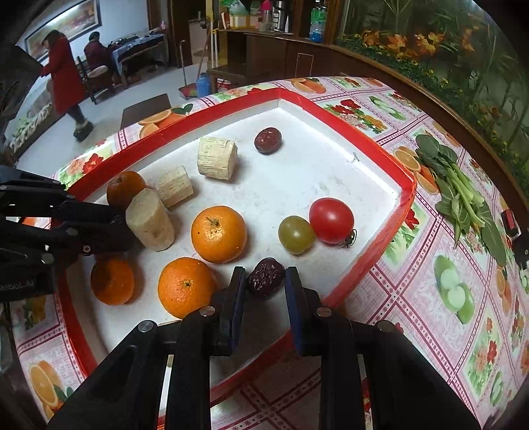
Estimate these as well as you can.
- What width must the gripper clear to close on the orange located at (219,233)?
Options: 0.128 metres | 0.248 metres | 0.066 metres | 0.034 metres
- 0.034 metres
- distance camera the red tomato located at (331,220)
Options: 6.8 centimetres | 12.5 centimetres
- 12.5 centimetres
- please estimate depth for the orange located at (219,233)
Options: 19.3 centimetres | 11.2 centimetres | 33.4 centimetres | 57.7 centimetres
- 11.2 centimetres
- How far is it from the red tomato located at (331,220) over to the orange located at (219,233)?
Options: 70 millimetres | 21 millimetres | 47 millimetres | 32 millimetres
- 70 millimetres
